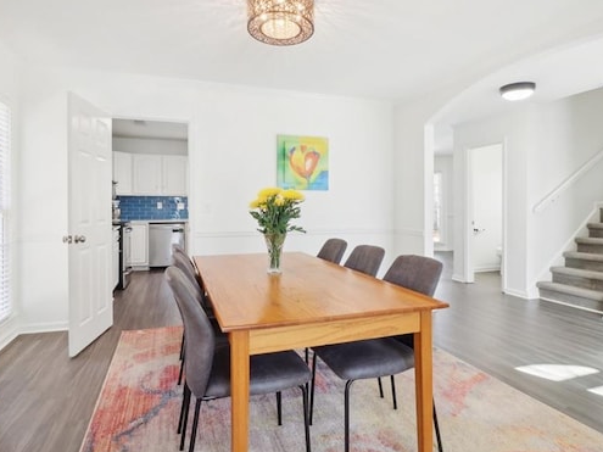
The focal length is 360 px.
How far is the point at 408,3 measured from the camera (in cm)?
231

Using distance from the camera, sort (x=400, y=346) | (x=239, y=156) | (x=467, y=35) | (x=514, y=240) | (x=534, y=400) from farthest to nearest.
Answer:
(x=514, y=240)
(x=239, y=156)
(x=467, y=35)
(x=534, y=400)
(x=400, y=346)

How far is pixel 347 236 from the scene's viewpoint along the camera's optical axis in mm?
4641

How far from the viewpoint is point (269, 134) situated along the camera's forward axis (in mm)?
4214

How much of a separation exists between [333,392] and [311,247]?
2.32 metres

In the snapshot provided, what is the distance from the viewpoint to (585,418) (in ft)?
6.62

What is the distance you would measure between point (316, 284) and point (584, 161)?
4959mm

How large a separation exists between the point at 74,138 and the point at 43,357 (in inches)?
68.5

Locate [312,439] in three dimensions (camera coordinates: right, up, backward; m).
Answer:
(0.05, -1.07, -1.83)

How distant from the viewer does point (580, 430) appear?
190 centimetres

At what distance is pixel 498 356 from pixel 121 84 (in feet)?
14.0

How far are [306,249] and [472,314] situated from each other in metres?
1.98

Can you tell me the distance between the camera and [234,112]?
406 centimetres

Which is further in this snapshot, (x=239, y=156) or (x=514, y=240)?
(x=514, y=240)

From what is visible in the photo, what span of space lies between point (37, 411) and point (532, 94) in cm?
526

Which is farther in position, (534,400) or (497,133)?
(497,133)

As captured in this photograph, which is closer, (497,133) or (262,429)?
(262,429)

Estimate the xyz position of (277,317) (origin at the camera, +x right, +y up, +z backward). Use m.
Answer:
(-0.10, -0.35, -1.40)

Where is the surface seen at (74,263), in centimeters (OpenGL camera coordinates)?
(-181, -30, -282)

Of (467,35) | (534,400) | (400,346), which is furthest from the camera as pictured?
(467,35)

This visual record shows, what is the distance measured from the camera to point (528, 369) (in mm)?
2609

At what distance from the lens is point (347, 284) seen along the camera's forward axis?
1985mm

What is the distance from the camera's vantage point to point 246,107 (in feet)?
13.5
